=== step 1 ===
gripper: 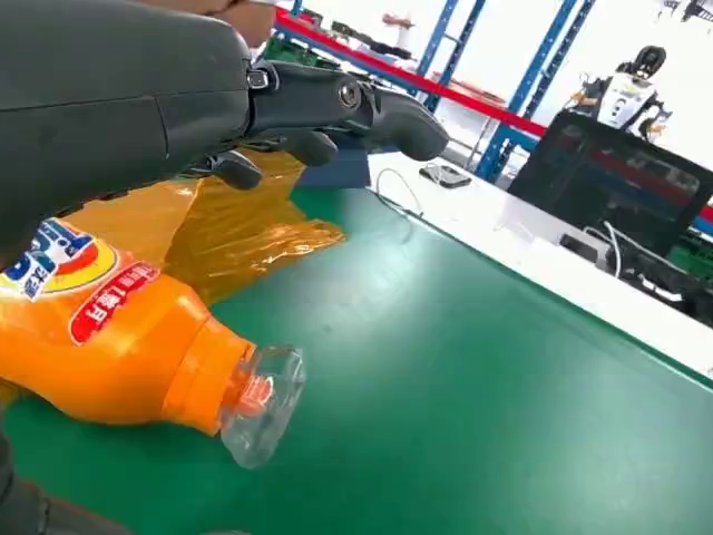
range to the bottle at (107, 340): 186 mm.
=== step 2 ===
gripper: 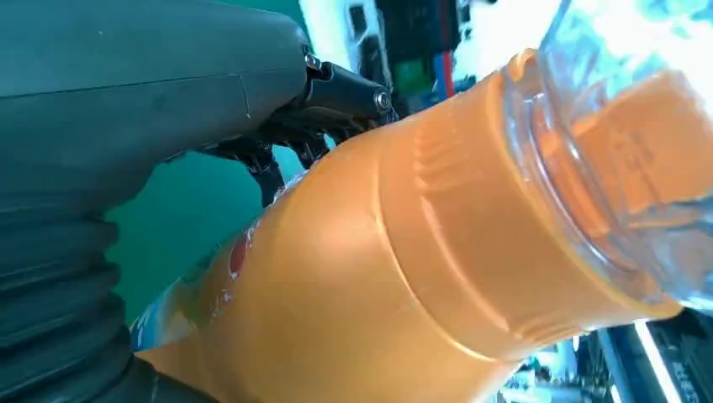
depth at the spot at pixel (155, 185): 345 mm.
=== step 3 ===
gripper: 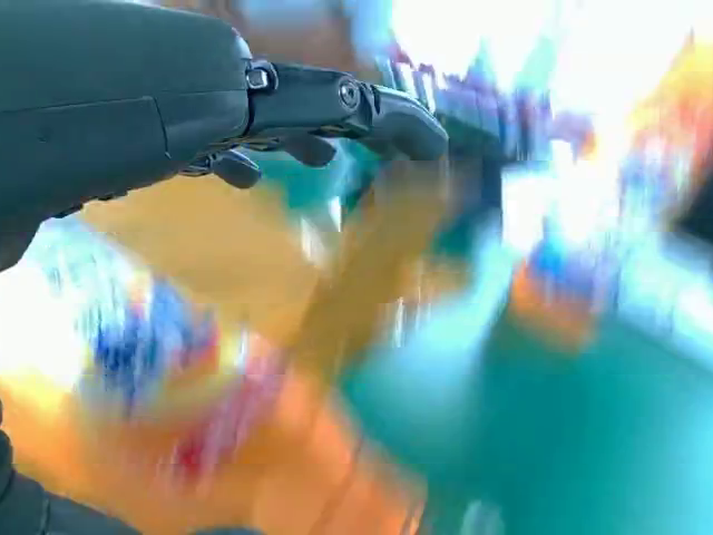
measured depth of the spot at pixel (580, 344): 411 mm.
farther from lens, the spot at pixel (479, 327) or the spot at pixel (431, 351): The spot at pixel (479, 327).
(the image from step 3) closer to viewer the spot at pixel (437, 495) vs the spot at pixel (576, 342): The spot at pixel (437, 495).
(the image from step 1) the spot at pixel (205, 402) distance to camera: 194 mm.
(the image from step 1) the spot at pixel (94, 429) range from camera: 202 mm.
